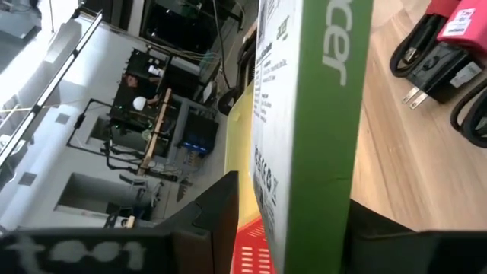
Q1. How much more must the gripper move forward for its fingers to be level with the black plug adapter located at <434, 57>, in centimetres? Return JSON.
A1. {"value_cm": 11.2}

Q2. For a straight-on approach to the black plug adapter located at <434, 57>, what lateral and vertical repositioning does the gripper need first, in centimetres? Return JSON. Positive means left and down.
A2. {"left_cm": -14.2, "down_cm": -5.0}

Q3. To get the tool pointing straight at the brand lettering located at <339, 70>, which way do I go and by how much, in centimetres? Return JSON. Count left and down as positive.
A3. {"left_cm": -1.1, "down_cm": -5.1}

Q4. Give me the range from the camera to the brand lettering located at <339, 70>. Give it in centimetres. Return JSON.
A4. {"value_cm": 5.4}

